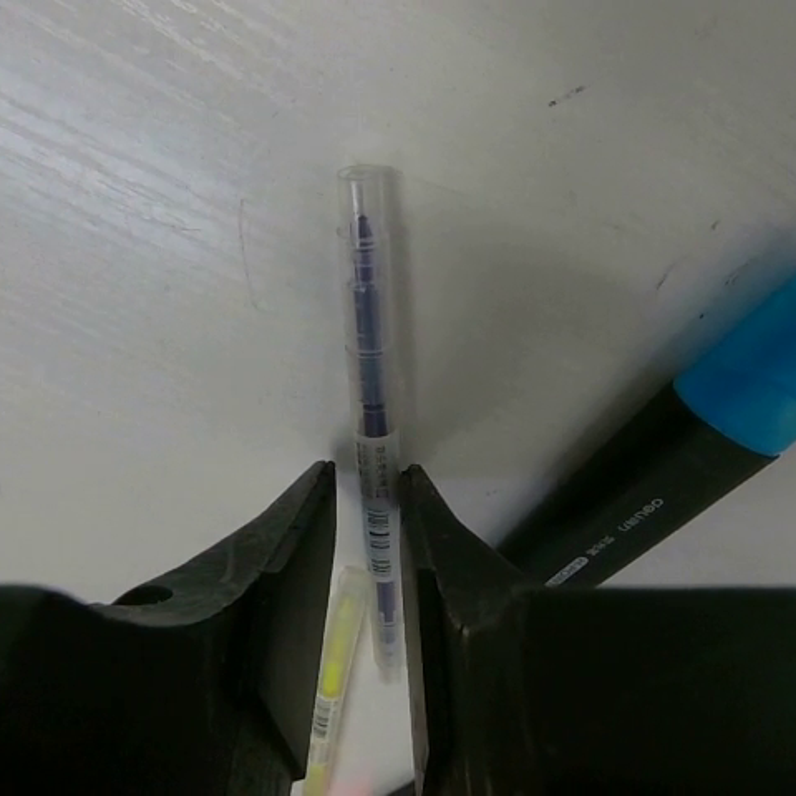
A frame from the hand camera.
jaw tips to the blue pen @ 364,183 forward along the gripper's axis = 0.7 inches
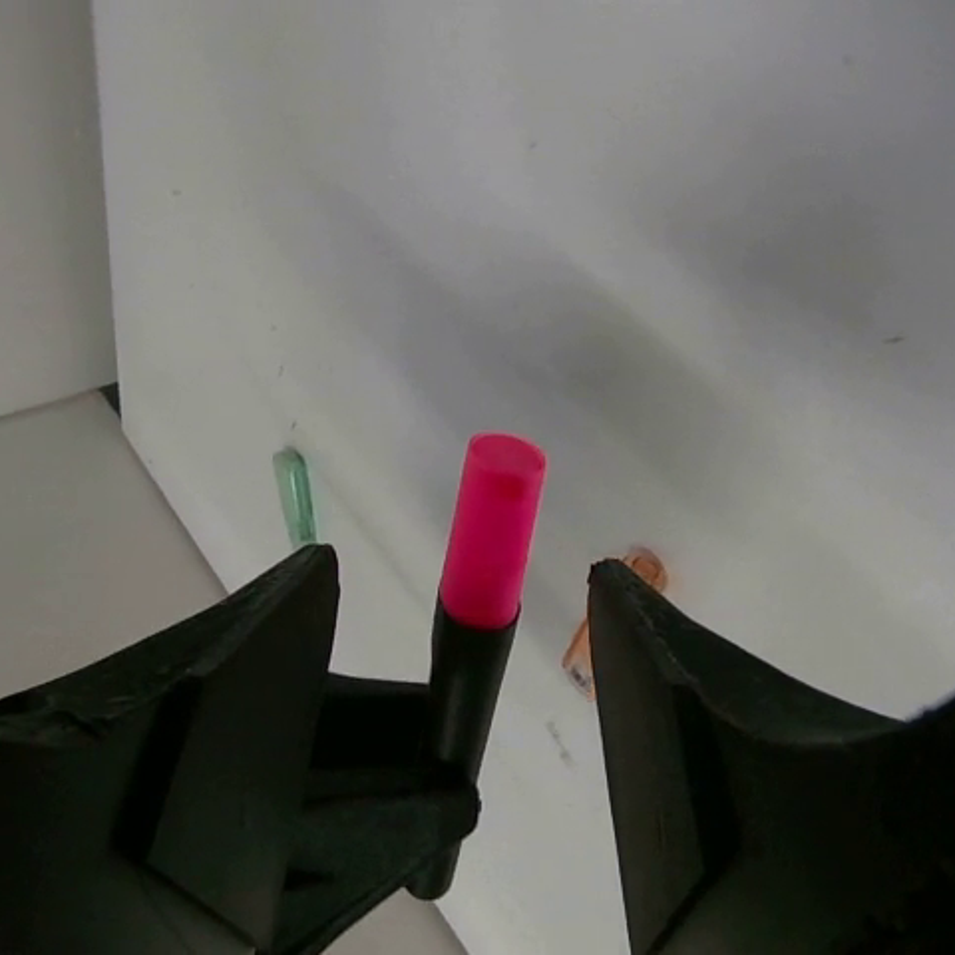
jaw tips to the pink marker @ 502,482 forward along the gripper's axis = 0.5 inches
